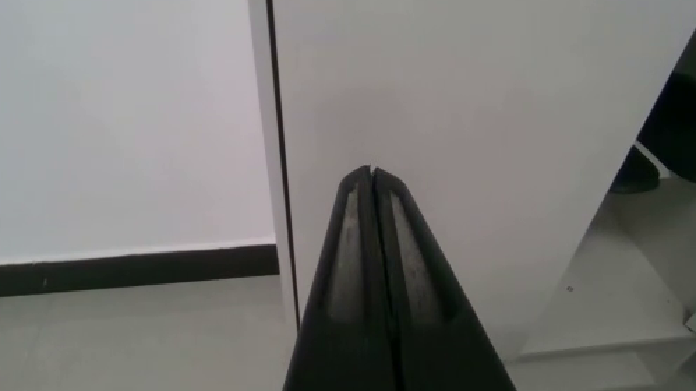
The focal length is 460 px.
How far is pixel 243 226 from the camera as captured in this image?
2.042 ft

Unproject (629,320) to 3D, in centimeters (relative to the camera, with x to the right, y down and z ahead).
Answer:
(31.1, 13.8, 51.1)

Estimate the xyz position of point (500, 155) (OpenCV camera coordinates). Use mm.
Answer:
(86, -23, 264)

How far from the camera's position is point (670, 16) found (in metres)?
0.224

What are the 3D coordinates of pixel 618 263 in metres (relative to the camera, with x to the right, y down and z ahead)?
(0.331, 0.083, 0.567)

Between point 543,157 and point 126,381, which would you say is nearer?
point 543,157

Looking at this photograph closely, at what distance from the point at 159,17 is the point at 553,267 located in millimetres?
412

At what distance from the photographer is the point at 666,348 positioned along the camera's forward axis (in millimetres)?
548

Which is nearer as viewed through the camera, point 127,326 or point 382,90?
point 382,90

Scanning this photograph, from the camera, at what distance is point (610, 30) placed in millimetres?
224

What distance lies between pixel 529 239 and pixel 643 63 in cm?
13.1

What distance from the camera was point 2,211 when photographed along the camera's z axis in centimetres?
55.4

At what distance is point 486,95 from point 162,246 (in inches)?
20.55

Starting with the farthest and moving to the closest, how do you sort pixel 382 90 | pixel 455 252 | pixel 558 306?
pixel 558 306, pixel 455 252, pixel 382 90

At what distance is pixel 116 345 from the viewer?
0.597 meters

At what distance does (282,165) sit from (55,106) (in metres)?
0.377

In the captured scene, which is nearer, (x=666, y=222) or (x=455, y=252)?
(x=455, y=252)

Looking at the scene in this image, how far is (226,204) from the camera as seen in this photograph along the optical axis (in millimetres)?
593

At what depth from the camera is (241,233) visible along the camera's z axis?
630 millimetres

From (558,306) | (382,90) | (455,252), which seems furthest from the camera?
(558,306)

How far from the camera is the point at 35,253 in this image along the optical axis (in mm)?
603

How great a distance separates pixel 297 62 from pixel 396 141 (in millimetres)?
70

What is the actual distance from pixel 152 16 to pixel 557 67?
0.369 m
